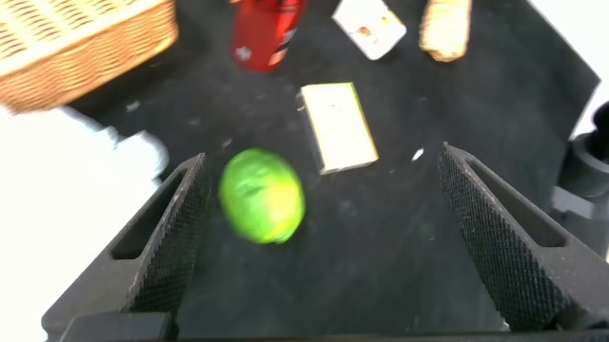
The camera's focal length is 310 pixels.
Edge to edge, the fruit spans 6.9 cm.
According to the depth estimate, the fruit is 23.6 cm from the camera.
